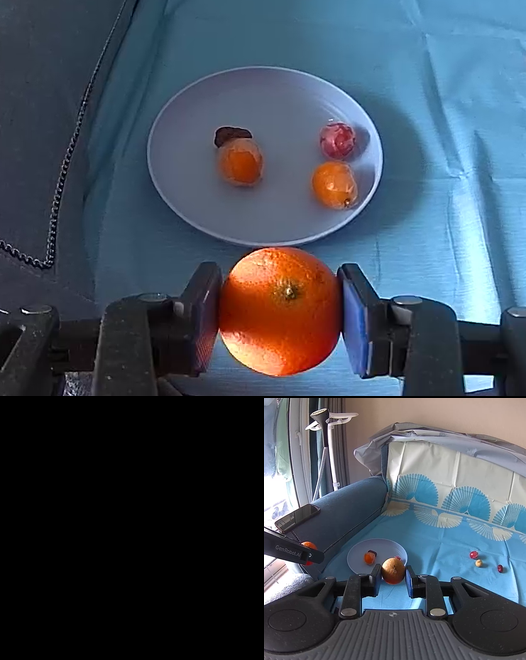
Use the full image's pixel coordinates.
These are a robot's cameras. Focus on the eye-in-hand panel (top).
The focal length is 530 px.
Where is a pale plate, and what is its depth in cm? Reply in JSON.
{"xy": [184, 127], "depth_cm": 46.9}
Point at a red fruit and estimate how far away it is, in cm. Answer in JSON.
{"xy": [339, 139], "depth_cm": 45.5}
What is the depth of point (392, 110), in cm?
52.1
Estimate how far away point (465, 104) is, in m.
0.529
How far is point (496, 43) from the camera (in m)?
0.601
